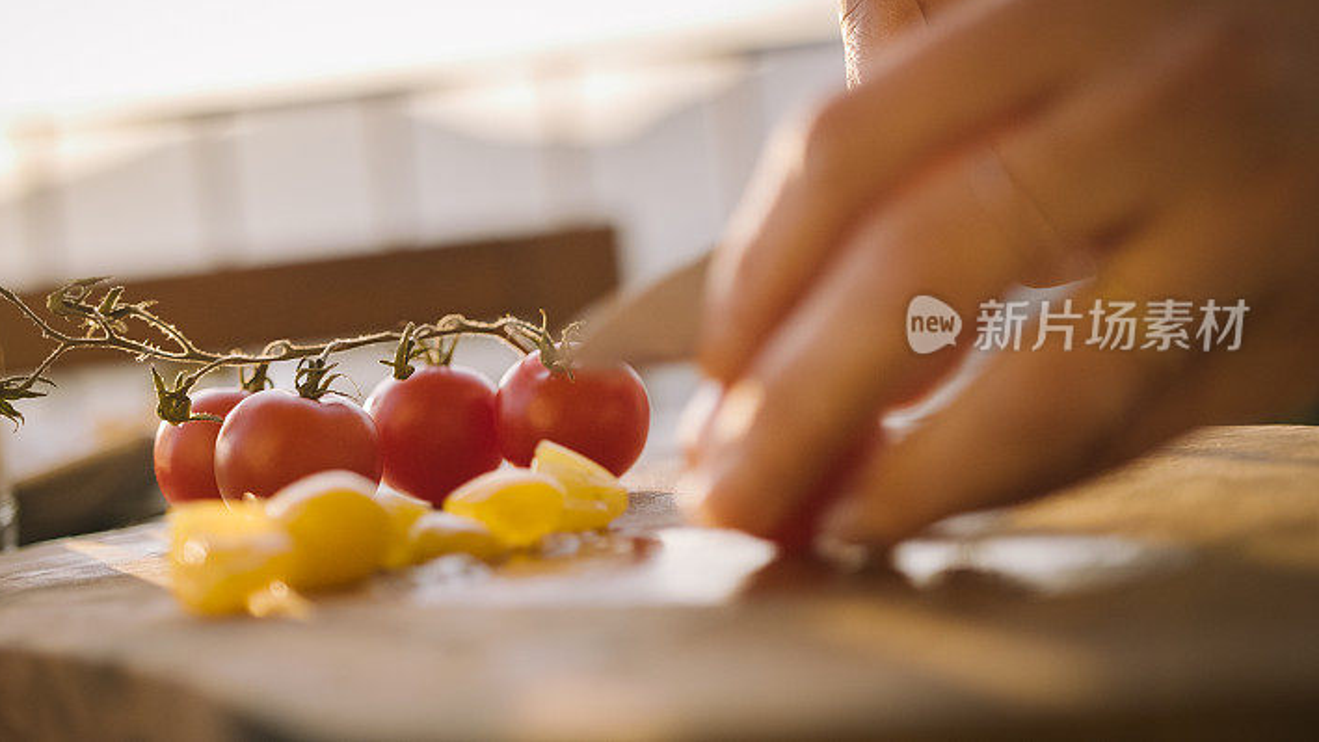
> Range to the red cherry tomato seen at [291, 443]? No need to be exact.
~30 cm.
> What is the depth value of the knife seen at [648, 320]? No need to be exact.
~25 cm.
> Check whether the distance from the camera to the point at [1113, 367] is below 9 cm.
No.
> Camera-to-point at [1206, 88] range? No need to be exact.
~22 cm.
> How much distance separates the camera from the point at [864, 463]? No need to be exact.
~23 cm.
